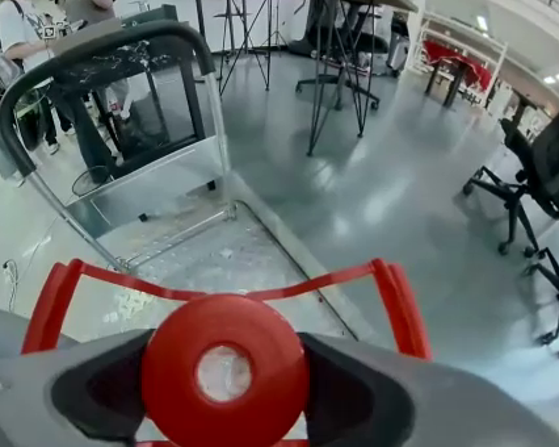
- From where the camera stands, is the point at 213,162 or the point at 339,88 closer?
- The point at 213,162.
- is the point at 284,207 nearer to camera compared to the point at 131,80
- Yes.
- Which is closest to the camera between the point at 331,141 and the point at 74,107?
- The point at 74,107.
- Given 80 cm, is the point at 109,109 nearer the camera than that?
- No.
